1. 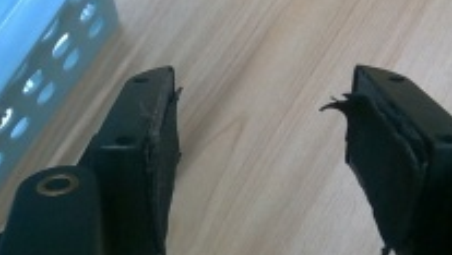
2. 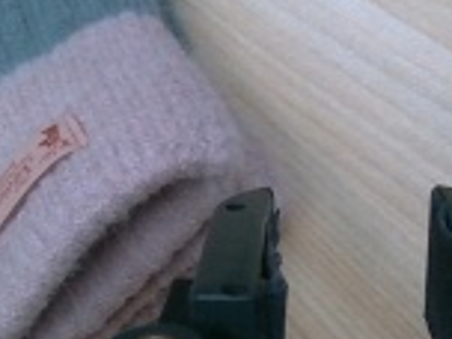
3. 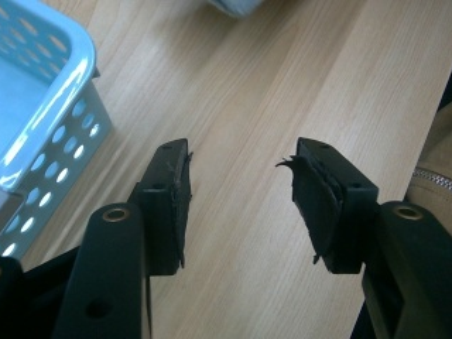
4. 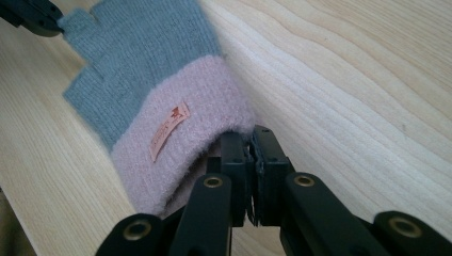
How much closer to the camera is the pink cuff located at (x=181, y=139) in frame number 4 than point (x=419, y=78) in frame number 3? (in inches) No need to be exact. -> 5 inches
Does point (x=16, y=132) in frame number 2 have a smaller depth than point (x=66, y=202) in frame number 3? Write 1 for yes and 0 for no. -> 1
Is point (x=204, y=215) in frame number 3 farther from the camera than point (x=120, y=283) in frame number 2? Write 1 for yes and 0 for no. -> 1
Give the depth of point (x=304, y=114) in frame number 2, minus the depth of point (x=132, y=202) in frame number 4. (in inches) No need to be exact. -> 2 inches
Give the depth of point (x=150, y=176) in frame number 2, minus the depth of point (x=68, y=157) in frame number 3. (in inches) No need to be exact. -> -1 inch
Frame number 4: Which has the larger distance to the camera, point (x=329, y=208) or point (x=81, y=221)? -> point (x=81, y=221)
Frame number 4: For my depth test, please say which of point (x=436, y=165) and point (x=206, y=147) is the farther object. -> point (x=436, y=165)
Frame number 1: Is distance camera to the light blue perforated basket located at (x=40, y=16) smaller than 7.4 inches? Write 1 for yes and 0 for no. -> 1
